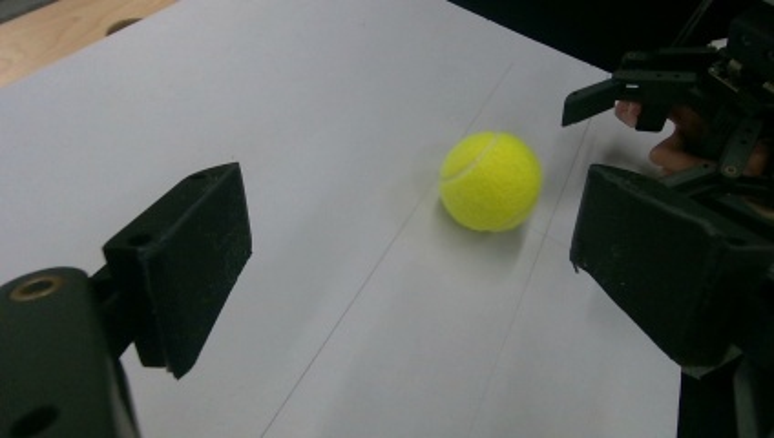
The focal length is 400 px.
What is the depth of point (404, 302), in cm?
24.8
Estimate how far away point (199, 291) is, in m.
0.079
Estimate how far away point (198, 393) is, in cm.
20.1
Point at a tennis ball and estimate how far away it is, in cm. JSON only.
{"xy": [490, 181], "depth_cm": 24.0}
